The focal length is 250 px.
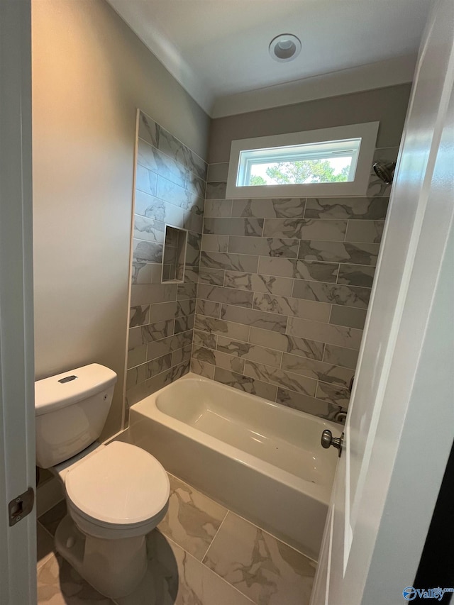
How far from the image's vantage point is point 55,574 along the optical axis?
45.3 inches

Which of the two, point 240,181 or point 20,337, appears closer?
point 20,337

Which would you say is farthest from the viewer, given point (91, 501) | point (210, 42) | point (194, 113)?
point (194, 113)

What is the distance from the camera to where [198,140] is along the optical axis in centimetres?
202

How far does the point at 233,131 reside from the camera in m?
2.05

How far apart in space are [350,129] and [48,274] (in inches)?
79.6

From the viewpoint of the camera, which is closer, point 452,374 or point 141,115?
point 452,374

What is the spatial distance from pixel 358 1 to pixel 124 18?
1.18 metres

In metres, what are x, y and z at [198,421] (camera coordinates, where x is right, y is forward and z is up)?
(-0.25, 2.18, -1.03)

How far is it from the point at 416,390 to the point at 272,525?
1.67 m

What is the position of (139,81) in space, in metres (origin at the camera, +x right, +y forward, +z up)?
(-0.51, 1.47, 1.29)

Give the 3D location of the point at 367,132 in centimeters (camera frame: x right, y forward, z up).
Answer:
(91, 165, 111)

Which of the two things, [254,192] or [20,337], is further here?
[254,192]

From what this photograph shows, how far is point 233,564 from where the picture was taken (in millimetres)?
1271

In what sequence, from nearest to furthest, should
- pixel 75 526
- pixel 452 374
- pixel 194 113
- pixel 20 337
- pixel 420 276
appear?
pixel 452 374, pixel 420 276, pixel 20 337, pixel 75 526, pixel 194 113

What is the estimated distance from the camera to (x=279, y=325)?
2033 mm

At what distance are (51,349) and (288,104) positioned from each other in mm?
2211

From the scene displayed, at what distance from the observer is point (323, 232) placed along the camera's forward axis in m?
1.83

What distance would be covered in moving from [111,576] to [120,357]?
3.33 ft

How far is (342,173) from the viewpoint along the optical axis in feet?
5.92

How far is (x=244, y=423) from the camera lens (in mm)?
2158

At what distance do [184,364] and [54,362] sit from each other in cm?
120

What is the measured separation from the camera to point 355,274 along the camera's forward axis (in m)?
1.76
